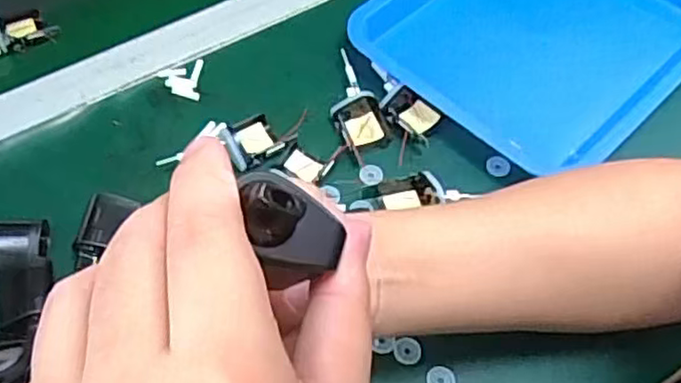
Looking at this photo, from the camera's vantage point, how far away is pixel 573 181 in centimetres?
40.3

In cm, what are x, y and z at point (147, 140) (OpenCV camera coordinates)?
(-15.1, -4.0, 49.7)

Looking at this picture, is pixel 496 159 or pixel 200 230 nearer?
pixel 200 230

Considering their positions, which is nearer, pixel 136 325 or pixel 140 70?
pixel 136 325

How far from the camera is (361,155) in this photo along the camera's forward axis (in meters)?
0.504

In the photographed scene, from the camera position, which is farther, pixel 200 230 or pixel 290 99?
pixel 290 99

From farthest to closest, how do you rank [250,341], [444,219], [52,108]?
[52,108] → [444,219] → [250,341]

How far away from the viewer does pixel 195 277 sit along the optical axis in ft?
0.477

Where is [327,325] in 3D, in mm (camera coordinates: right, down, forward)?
(-4, 37, 183)

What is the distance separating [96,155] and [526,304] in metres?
0.319

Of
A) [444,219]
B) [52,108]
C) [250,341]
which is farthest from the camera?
[52,108]

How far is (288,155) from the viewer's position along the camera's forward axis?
19.41 inches

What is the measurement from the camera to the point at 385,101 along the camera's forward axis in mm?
524

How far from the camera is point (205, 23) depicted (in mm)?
568

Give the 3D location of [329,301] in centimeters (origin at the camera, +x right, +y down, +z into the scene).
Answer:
(-0.3, 3.1, 18.7)

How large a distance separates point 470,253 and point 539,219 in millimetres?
46

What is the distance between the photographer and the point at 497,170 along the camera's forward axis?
19.94 inches

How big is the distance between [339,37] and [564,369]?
30.4cm

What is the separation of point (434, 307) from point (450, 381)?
0.095 meters

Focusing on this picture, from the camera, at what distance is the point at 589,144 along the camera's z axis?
0.529m

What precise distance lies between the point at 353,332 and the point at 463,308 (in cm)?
18.2

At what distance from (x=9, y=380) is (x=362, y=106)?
31.6 centimetres

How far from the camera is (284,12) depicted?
0.584 metres
